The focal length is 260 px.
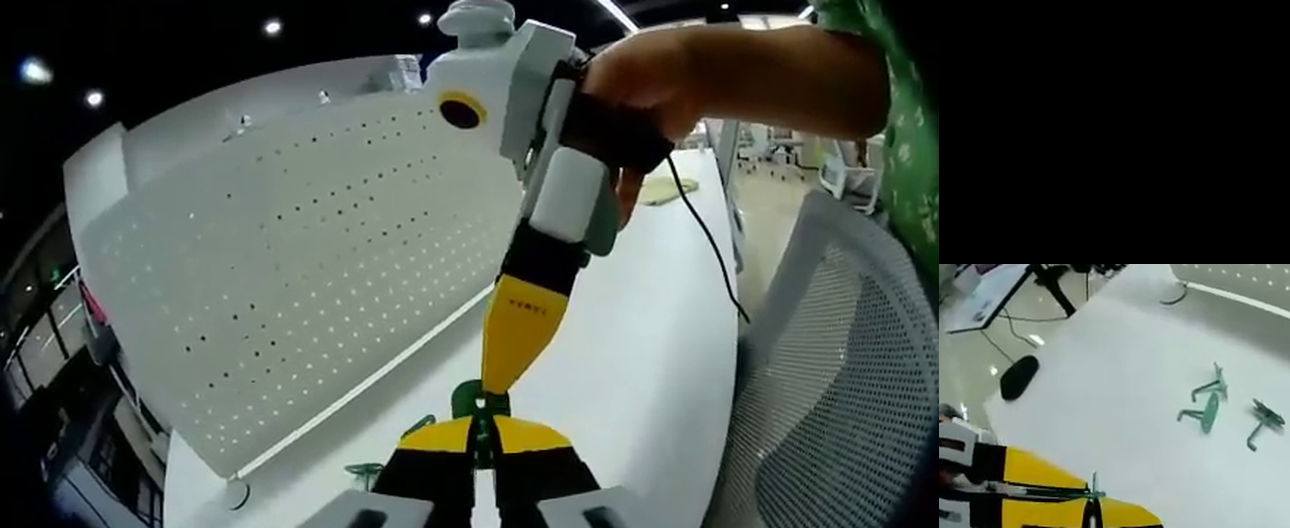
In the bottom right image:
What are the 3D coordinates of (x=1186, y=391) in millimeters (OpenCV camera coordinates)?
(87, -4, 310)

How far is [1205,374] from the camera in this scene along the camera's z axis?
309 millimetres

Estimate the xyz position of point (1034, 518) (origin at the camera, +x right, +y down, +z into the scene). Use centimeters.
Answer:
(-2.8, 4.5, 8.4)

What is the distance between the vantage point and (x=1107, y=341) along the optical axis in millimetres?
436

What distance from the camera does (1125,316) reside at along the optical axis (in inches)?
17.79

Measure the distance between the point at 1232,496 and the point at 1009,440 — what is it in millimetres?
343

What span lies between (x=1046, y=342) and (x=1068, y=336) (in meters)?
0.06

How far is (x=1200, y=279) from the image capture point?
0.38 metres

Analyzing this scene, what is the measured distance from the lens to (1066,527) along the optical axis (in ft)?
0.26

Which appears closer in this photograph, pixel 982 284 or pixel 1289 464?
pixel 1289 464

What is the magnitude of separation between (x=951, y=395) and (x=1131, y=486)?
3.02 metres

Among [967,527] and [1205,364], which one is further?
[1205,364]

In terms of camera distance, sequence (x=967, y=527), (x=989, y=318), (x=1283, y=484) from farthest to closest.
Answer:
(x=989, y=318)
(x=1283, y=484)
(x=967, y=527)

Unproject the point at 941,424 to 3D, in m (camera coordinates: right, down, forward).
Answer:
(-0.110, 0.021, 0.140)

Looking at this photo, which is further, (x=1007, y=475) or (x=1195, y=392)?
(x=1195, y=392)

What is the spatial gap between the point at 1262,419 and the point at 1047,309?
103.00 inches

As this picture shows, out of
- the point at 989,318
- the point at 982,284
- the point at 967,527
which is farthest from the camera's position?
the point at 982,284

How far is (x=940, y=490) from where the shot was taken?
132 mm

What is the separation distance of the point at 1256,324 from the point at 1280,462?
0.19 m

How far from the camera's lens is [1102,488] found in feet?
0.94

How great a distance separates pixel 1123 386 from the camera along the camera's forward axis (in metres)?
0.36

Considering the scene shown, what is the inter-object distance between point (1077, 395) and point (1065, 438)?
0.07 m

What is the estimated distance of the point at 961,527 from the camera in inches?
4.75
